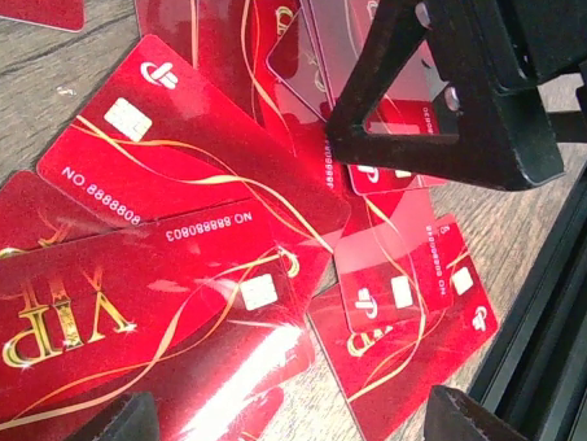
Of pixel [373, 362] and pixel [20, 359], the one sitting further away is pixel [373, 362].
By my estimate, pixel [455, 169] is 5.1 inches from the camera.
Going straight from pixel [398, 180] to pixel [43, 262] covers 5.0 inches.
The camera is separated from pixel [398, 180] by 7.6 inches.
Between pixel [426, 52] and pixel [43, 262], the nearer to the camera turns out to be pixel [43, 262].
The photo places pixel [174, 353] at a depth of 5.1 inches.
Straight-line distance, pixel [373, 362] to pixel [455, 169]: 3.0 inches.
The segment joining pixel [426, 52] and pixel [20, 359] has a length of 7.5 inches.
